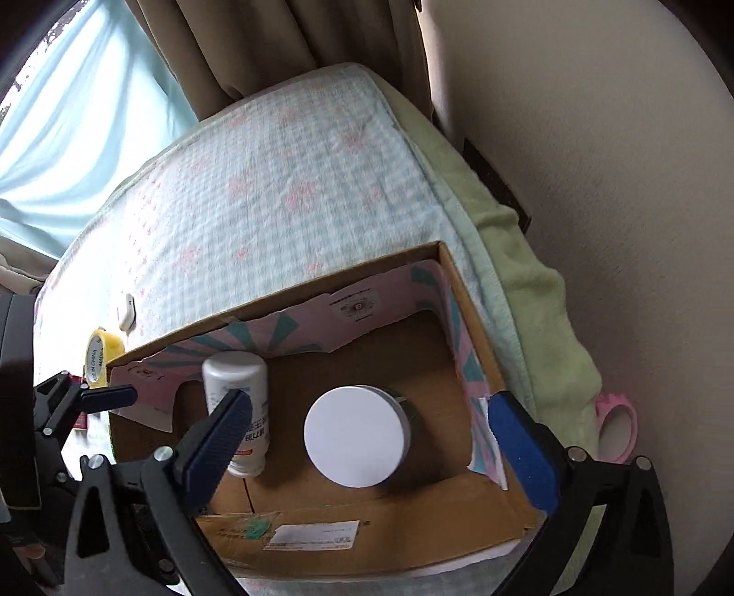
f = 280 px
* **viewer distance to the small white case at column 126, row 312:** 30.6 cm
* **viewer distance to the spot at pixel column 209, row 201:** 34.2 cm
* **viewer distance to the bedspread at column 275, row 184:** 32.0 cm
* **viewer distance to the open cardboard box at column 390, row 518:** 15.0 cm
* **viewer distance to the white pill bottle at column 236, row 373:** 18.4 cm
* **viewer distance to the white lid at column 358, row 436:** 16.6 cm
